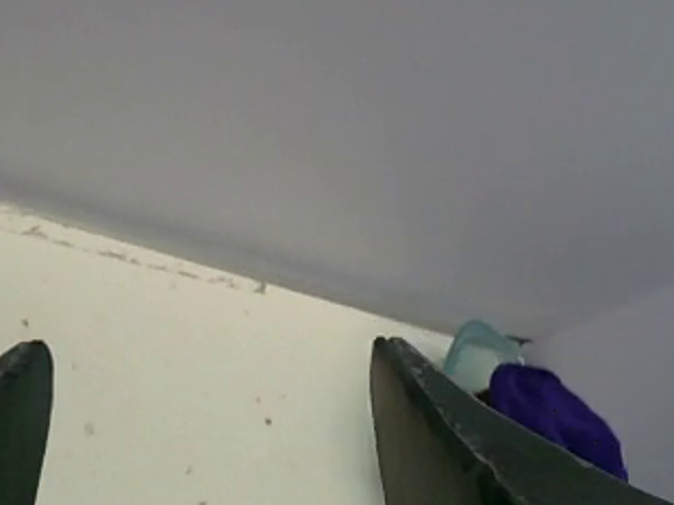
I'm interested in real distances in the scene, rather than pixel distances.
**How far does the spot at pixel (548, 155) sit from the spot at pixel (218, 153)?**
Approx. 10.5 inches

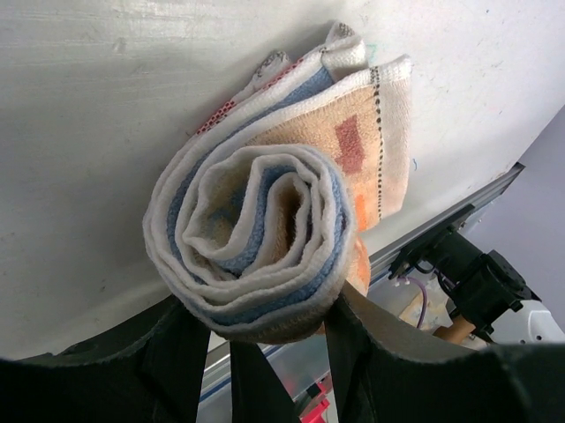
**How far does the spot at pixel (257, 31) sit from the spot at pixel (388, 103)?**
Approx. 2.2 inches

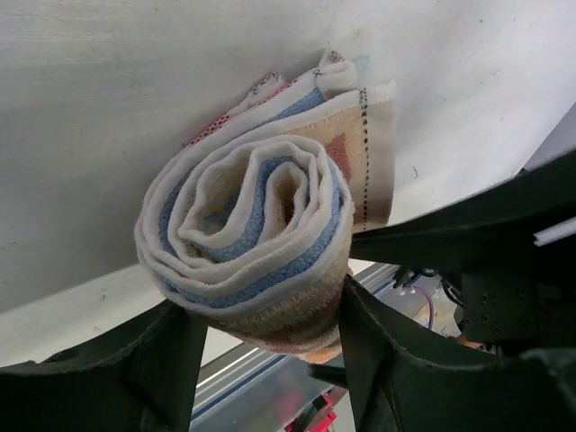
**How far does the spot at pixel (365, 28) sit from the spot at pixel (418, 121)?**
Approx. 4.0 inches

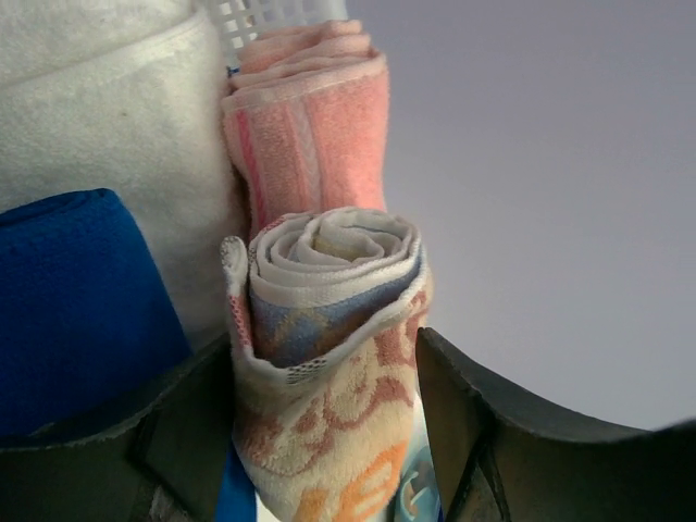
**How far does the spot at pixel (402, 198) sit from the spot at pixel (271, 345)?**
Approx. 13.1 inches

